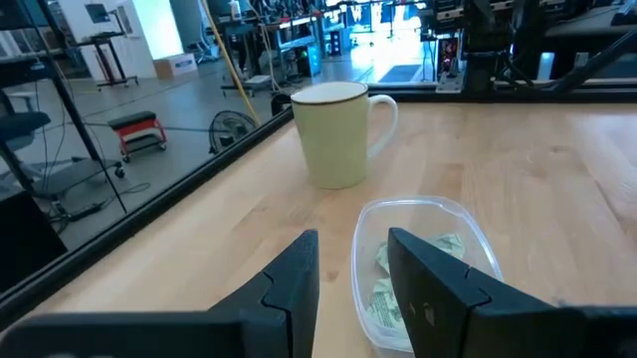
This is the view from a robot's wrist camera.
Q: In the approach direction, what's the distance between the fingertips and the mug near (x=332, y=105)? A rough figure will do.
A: 0.27 m.
